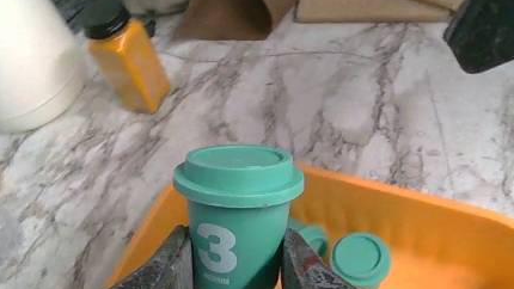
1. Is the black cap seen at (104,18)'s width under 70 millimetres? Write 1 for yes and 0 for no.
1
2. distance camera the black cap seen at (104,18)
About 384 millimetres
